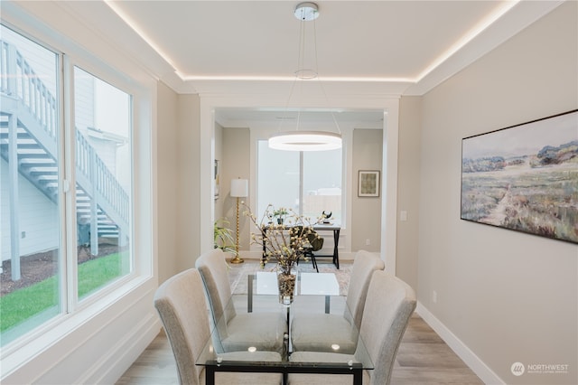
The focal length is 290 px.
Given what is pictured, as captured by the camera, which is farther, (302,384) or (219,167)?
(219,167)

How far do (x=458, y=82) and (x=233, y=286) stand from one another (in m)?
3.36

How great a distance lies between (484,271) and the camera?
2264 millimetres

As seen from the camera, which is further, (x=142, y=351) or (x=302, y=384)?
(x=142, y=351)

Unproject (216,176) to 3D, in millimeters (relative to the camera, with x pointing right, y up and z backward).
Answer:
(-1308, 284, -5285)

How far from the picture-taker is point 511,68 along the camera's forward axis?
2004 mm

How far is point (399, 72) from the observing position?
10.1 feet

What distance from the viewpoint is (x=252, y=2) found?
6.15ft

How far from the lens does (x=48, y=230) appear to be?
1763 mm

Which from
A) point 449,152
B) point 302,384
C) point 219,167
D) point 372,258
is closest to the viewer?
point 302,384

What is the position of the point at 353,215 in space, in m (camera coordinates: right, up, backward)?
(1.26, -0.45, -5.75)

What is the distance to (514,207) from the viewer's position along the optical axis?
6.33ft

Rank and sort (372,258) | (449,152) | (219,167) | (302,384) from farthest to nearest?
(219,167)
(449,152)
(372,258)
(302,384)

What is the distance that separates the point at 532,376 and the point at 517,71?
1918 mm

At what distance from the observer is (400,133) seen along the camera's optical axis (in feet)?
11.3

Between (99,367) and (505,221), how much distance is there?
2.96 metres

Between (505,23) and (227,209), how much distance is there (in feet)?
16.1

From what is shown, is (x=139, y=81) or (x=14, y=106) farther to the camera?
(x=139, y=81)

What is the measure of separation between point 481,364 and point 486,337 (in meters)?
0.23

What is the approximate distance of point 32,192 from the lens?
1.65 m

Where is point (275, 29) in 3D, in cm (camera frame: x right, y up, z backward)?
(-10, 122, -220)

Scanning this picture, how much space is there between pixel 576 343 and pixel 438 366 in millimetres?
1136

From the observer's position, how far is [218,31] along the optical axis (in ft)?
7.36
